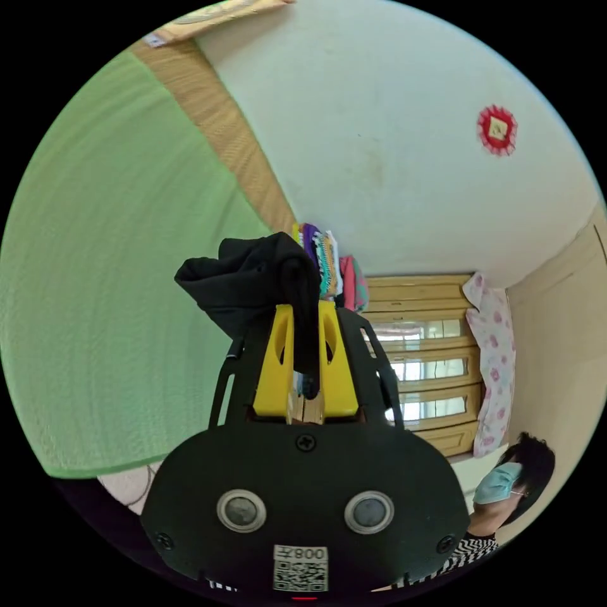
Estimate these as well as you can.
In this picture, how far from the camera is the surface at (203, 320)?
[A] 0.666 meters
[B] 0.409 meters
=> B
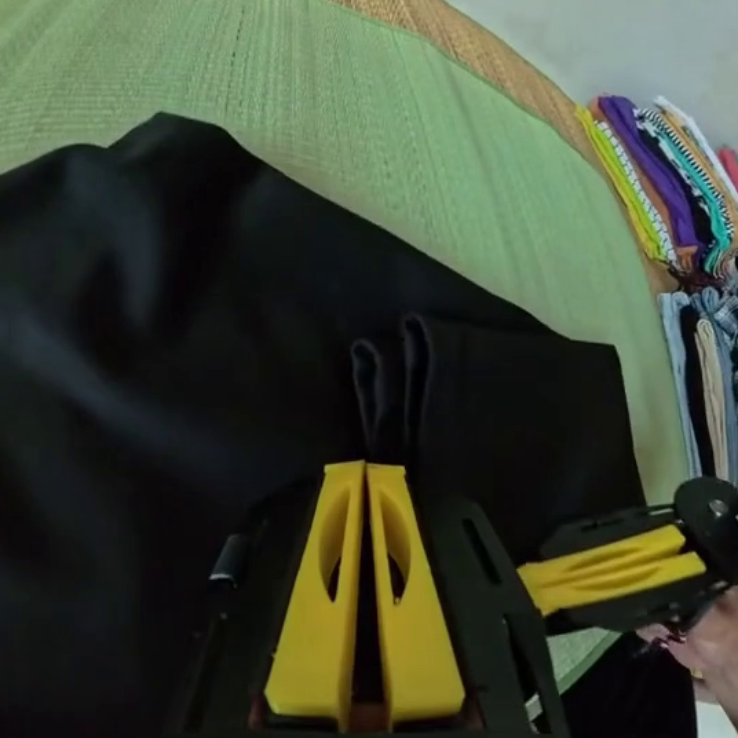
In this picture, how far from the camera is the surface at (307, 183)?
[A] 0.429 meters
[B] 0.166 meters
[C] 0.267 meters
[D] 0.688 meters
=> C
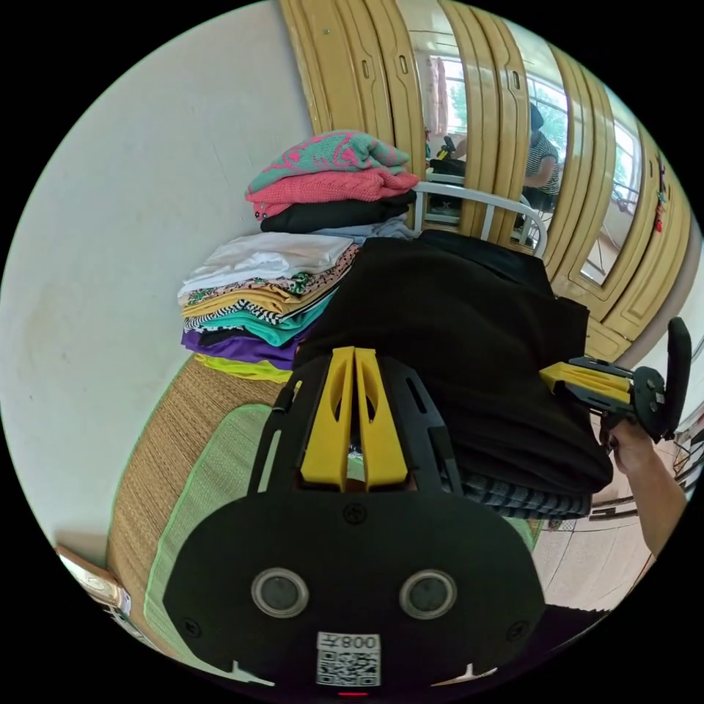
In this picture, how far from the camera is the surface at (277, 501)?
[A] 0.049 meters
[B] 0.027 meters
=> A
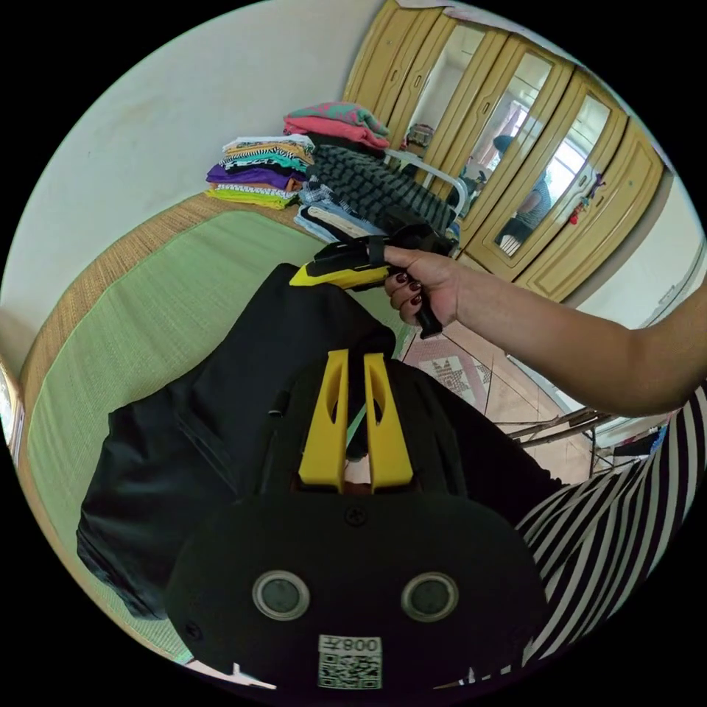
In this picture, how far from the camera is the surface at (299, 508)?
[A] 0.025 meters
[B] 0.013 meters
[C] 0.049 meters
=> C
